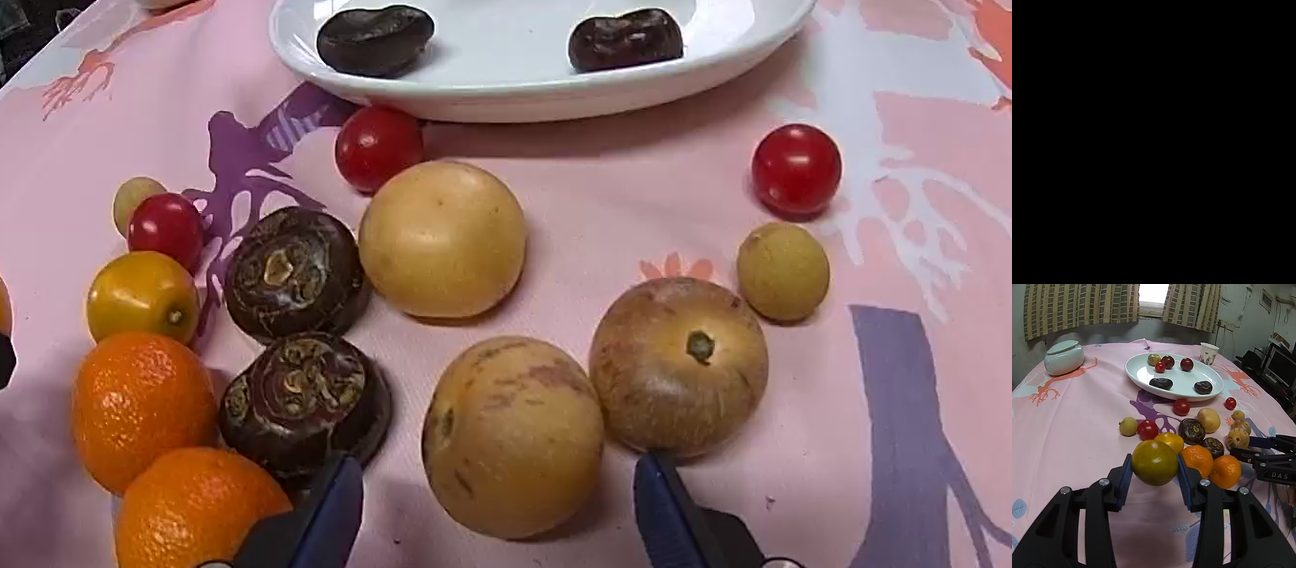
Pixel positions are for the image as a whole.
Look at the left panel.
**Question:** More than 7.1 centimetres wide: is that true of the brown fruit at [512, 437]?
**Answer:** No

